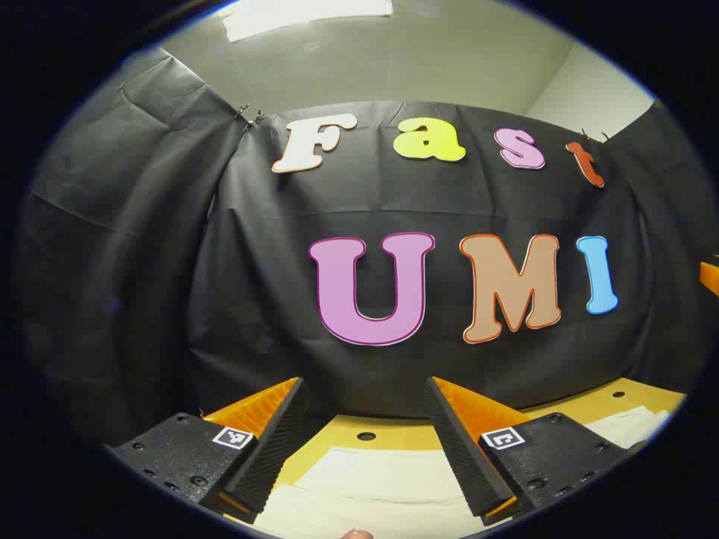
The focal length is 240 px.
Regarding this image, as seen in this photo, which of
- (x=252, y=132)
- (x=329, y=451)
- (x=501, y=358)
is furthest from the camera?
(x=252, y=132)

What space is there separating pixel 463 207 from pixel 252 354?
2.464 ft

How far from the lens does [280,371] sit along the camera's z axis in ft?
1.979

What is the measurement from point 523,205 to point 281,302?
752mm

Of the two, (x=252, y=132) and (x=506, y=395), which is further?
(x=252, y=132)

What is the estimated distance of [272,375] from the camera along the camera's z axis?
601 millimetres

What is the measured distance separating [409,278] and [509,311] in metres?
0.292

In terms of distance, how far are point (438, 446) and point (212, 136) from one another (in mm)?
1285

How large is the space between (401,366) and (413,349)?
6.3 centimetres

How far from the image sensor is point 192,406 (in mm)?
518

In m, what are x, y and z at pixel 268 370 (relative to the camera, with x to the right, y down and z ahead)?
(-0.267, 0.331, 0.602)

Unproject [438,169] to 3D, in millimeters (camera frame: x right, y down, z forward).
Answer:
(223, -327, 606)

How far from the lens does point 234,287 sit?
612mm

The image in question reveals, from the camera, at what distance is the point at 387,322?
0.580m

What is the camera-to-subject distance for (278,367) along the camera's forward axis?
604 mm

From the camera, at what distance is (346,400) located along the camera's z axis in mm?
596

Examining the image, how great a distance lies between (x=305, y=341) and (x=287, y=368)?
0.121m

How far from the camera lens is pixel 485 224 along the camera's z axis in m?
0.562

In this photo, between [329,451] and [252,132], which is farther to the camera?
[252,132]

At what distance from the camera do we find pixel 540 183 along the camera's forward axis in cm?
56.2

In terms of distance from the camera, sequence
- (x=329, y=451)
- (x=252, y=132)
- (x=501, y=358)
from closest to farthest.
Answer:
(x=329, y=451) < (x=501, y=358) < (x=252, y=132)

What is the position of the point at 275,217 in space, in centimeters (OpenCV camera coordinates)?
(-23.9, -16.7, 63.4)

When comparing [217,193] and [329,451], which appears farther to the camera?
[217,193]
